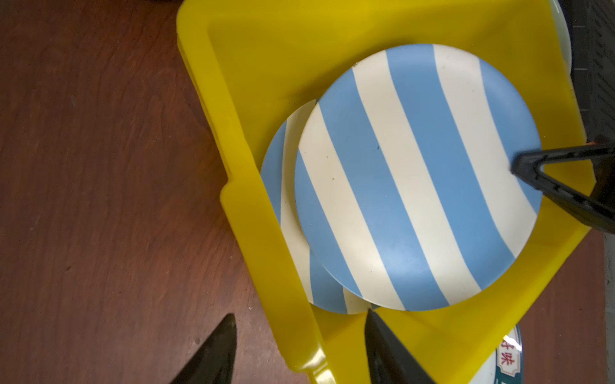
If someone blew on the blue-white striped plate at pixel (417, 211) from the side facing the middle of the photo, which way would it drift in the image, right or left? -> right
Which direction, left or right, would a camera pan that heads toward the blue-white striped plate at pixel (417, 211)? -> right
